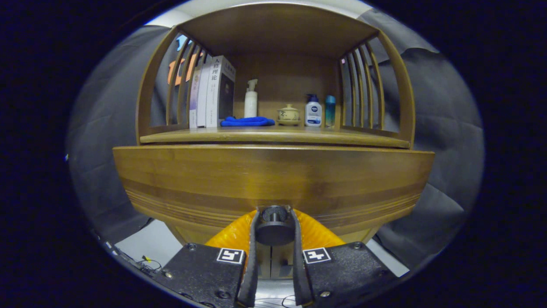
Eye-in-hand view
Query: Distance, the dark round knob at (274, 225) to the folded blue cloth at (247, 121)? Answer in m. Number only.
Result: 0.338
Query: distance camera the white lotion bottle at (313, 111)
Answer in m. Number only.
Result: 0.470
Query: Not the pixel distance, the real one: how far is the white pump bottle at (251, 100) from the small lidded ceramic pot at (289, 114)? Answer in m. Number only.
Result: 0.141
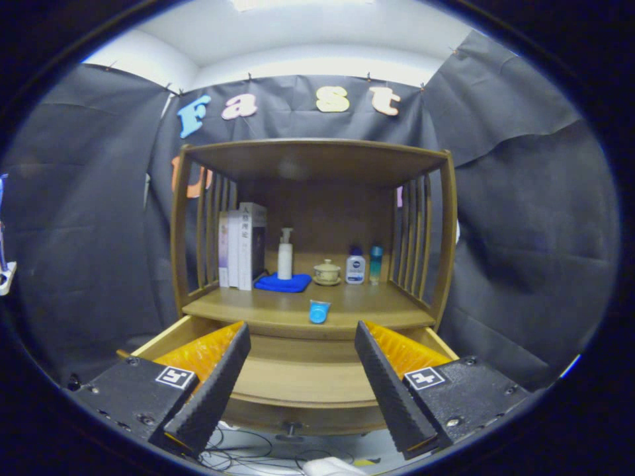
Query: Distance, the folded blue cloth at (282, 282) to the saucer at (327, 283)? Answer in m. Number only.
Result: 0.135
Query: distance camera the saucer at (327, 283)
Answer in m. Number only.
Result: 0.628
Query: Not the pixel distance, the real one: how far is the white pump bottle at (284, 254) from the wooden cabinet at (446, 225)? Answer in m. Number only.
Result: 0.469
